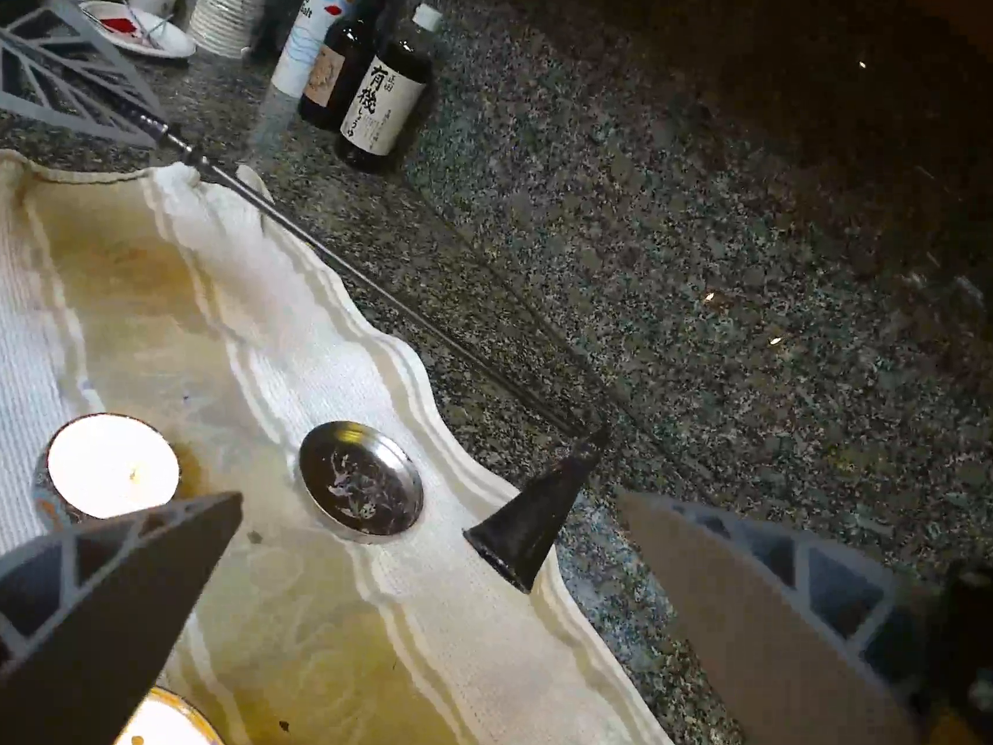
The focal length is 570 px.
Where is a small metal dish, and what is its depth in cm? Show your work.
Pixel: (360, 479)
Opposite edges: (301, 445), (420, 512)
Span in the image = sqrt((420 - 301)^2 + (512 - 445)^2) = 137 px
Physical span ≈ 8.3 cm
Distance = focal length * physical span / span in the image = 570 * 8.3 / 137 = 34.5 cm
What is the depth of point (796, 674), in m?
0.064
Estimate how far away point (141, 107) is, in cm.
19.0
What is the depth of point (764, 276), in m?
0.499
